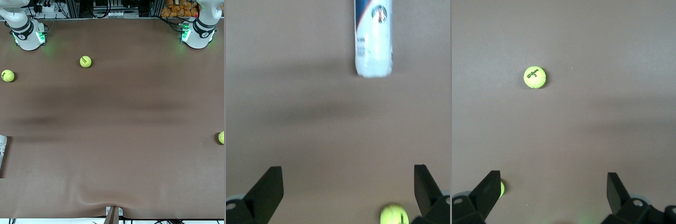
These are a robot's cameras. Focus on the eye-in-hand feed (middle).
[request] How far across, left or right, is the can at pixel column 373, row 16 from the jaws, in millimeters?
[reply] It comes to 32 millimeters to the right.
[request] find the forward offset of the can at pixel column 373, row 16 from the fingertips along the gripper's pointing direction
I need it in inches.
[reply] The can at pixel column 373, row 16 is 9.8 inches ahead.
